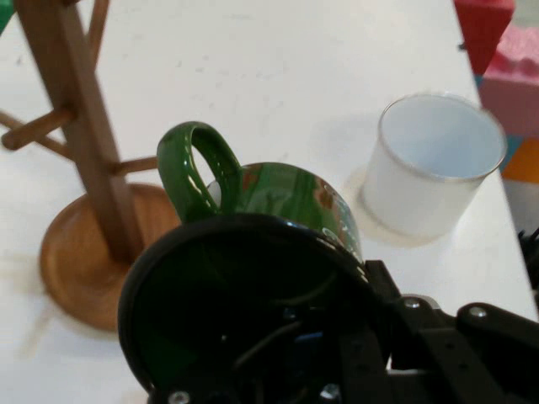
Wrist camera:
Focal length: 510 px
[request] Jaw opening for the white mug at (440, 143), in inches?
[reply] 4.0
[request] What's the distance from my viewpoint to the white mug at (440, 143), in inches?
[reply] 19.1
